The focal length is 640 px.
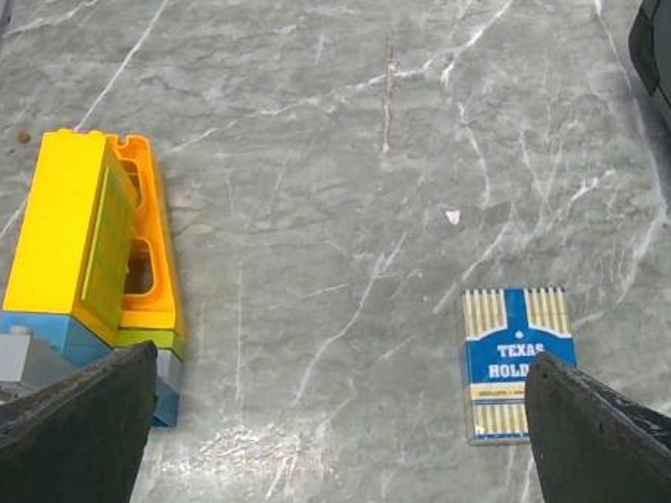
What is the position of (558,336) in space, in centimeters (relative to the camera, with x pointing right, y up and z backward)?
(13.3, -5.0, -37.0)

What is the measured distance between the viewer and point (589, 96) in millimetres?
462

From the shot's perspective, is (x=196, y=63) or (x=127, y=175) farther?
(x=196, y=63)

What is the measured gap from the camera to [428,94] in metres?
0.460

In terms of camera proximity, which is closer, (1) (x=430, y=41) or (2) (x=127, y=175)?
(2) (x=127, y=175)

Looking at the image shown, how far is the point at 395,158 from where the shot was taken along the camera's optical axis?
1.443 feet

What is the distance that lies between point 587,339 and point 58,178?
318 millimetres

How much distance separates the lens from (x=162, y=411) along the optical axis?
351 millimetres

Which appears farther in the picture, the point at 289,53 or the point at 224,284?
the point at 289,53

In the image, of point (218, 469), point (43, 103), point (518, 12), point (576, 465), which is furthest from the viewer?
point (518, 12)

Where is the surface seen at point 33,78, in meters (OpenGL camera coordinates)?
(-0.212, 0.121, -0.462)

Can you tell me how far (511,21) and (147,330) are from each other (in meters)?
0.350

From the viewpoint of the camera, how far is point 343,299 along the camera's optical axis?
15.75 inches

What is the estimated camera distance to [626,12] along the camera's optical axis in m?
0.494

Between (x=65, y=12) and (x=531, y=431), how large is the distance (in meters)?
0.475

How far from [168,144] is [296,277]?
0.429 ft

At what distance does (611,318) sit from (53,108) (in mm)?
402

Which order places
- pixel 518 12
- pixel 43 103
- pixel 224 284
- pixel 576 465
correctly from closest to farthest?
pixel 576 465, pixel 224 284, pixel 43 103, pixel 518 12

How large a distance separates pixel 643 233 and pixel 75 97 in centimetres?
40.2

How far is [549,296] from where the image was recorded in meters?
0.381

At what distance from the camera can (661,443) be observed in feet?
0.282

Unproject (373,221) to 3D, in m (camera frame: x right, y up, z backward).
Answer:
(0.025, 0.019, -0.421)

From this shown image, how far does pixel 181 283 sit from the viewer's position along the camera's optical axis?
40.4cm
